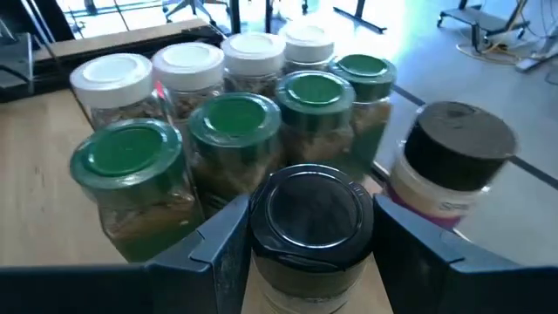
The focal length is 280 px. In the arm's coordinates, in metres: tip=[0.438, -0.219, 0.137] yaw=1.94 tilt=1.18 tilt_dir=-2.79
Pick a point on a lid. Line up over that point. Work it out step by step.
Lid: pixel (311, 174)
Spot straight below the gripper: (311, 207)
Error right in the picture ≈ -0.001 m
Error up in the picture ≈ 0.005 m
Picture right, in the arm's axes = (cos(yaw), sin(yaw)) = (cos(1.94), sin(1.94)) = (-0.361, 0.933)
Picture up, in the arm's axes = (-sin(yaw), cos(yaw)) = (-0.933, -0.361)
Move = error right × picture right + error up × picture up = -0.001 × (-0.361, 0.933) + 0.005 × (-0.933, -0.361) = (-0.004, -0.003) m
New position = tip + move = (0.438, -0.219) + (-0.004, -0.003) = (0.434, -0.222) m
Distance to move = √((-0.004)² + (-0.003)²) = 0.005 m
Lined up to begin with (within 0.02 m)? 0.005 < 0.02, so yes
